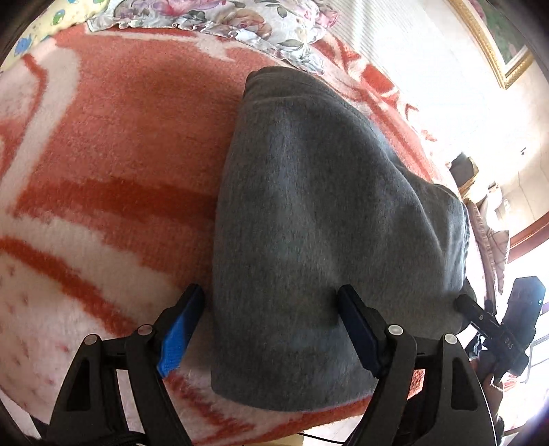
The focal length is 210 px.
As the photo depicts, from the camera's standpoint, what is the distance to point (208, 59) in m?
0.185

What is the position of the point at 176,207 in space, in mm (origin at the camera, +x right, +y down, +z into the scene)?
(-59, -14, 123)

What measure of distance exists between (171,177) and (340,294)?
12.6 centimetres

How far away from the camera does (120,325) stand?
0.086 meters

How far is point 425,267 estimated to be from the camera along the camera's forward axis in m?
0.139

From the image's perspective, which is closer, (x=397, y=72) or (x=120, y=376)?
(x=120, y=376)

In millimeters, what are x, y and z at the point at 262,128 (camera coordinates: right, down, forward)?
(-5, -59, 113)

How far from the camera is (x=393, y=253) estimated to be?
0.127 metres

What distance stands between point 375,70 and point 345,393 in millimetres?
674

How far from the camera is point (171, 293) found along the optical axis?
10.6cm

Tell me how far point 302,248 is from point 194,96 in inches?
6.62

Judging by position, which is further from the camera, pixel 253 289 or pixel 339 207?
pixel 339 207

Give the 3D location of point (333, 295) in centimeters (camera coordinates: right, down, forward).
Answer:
(3.4, 3.5, 10.6)

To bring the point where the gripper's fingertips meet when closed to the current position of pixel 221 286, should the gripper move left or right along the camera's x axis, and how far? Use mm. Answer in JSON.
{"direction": "left", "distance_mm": 23}

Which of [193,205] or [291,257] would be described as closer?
[291,257]

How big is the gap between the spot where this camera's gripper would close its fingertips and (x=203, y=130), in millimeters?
129

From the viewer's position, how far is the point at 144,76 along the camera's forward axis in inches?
5.54

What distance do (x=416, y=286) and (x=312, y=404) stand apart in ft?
0.392

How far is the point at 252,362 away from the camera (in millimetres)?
82

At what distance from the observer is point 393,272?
12.7 cm

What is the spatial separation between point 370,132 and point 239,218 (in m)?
0.111

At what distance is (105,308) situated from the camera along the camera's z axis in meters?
0.084

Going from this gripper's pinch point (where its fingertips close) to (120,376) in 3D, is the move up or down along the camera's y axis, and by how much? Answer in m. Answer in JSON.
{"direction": "down", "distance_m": 0.049}

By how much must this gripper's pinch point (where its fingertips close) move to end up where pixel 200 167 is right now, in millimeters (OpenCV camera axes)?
(-49, -79, 9)

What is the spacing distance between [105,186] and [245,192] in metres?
0.094

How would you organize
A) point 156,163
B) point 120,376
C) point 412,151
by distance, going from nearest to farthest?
point 120,376
point 156,163
point 412,151

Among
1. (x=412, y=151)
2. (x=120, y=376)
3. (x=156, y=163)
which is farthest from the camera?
(x=412, y=151)
